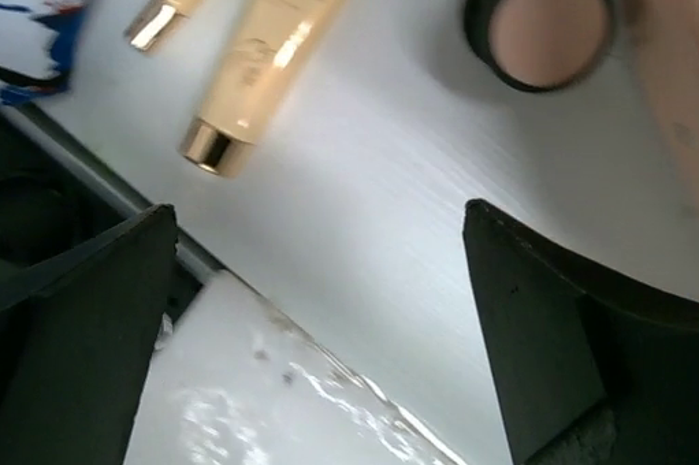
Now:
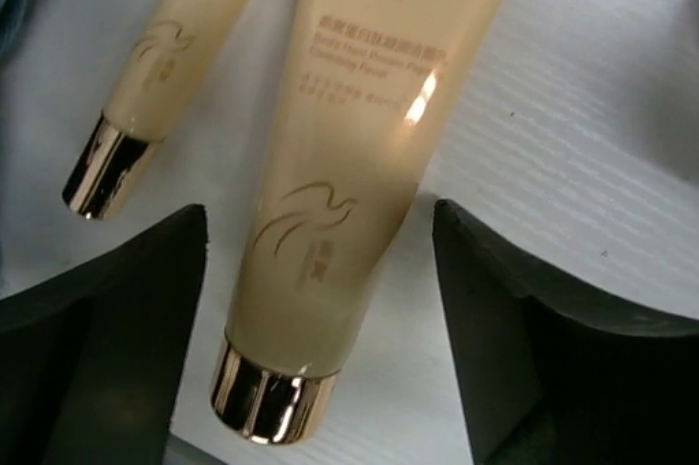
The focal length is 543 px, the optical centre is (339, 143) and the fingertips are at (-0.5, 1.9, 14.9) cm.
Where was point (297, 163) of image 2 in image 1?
[250, 29]
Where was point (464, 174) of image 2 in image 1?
[335, 62]
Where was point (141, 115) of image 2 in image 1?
out of view
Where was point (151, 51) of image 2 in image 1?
out of view
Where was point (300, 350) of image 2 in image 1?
[233, 122]
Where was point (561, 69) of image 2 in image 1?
[389, 17]
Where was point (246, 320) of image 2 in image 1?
[207, 102]
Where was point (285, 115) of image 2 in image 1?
[249, 9]
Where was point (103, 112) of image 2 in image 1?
out of view
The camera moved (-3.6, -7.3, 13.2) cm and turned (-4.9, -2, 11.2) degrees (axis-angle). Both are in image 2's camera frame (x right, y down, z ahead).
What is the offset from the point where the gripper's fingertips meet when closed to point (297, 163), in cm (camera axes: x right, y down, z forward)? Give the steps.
Same point in image 1: (250, 29)
Lens distortion: small
Without the rotation = (250, 29) rotated by (4.9, 2, -11.2) degrees = (242, -1)
Parallax in y = -1 - 163 = -164 px
Pixels from centre = -1 - 143 = -144 px
Depth = (focal length * move down - pixels from centre * move ahead) / parallax = (543 * (-7.3) - (-144) * 13.2) / (-164) = (-3963.9 - (-1900.8)) / (-164) = -2063.1 / (-164) = 12.6 cm
Right of the camera = (x - centre x) * depth / focal length = (297 - 339) * 12.6 / 543 = -1.0 cm
Down from the camera = (y - centre y) * depth / focal length = (163 - 143) * 12.6 / 543 = 0.5 cm
From the fingertips = (right, down, depth) - fingertips = (-1.0, 0.5, 12.6) - (-0.5, 1.9, 14.9) = (-0.5, -1.4, -2.3) cm
Between the fingers? no
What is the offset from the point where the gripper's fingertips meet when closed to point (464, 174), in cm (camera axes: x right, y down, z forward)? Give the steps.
Same point in image 1: (335, 62)
Lens distortion: small
Without the rotation = (335, 62) rotated by (4.9, 2, -11.2) degrees = (333, 15)
Parallax in y = 15 - 174 = -159 px
Pixels from centre = 15 - 143 = -128 px
Depth = (focal length * move down - pixels from centre * move ahead) / parallax = (543 * (-7.3) - (-128) * 13.2) / (-159) = (-3963.9 - (-1689.6)) / (-159) = -2274.3 / (-159) = 14.3 cm
Right of the camera = (x - centre x) * depth / focal length = (464 - 339) * 14.3 / 543 = 3.3 cm
Down from the camera = (y - centre y) * depth / focal length = (174 - 143) * 14.3 / 543 = 0.8 cm
From the fingertips = (right, down, depth) - fingertips = (3.3, 0.8, 14.3) - (-0.5, 1.9, 14.9) = (3.8, -1.1, -0.6) cm
Between the fingers? maybe
